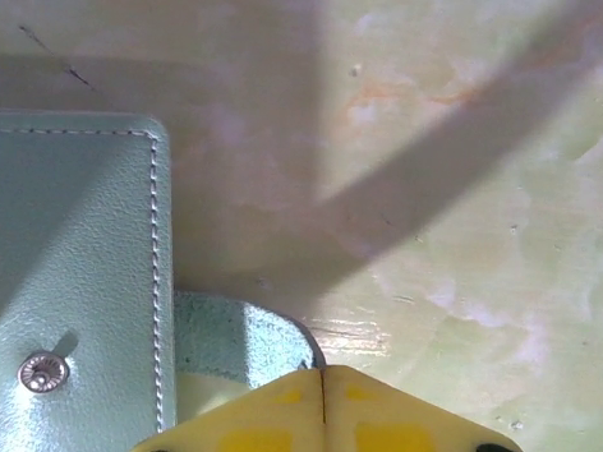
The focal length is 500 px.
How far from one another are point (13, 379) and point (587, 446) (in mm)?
150

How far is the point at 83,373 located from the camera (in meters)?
0.105

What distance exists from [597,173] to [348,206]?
0.063 meters

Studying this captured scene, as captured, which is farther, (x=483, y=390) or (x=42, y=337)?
(x=483, y=390)

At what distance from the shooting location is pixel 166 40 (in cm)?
10.9

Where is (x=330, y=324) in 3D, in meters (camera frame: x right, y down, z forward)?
(0.007, 0.025, 0.129)

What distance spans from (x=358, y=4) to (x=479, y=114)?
0.126ft

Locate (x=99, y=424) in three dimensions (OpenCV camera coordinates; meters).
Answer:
(-0.043, 0.042, 0.109)

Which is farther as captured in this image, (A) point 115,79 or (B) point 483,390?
(B) point 483,390

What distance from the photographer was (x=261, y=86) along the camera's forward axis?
0.112m

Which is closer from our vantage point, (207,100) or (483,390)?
(207,100)

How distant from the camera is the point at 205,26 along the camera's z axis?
10.8cm

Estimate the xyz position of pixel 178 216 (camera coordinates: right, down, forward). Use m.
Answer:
(-0.029, -0.002, 0.119)

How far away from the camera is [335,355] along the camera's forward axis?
5.17 inches

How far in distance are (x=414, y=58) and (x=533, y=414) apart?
10.3 cm

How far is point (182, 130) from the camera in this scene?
11.4cm

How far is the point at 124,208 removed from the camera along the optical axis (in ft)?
0.319

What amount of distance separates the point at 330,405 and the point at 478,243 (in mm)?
67

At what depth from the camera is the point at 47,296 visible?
0.329 ft

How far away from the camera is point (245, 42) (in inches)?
4.31
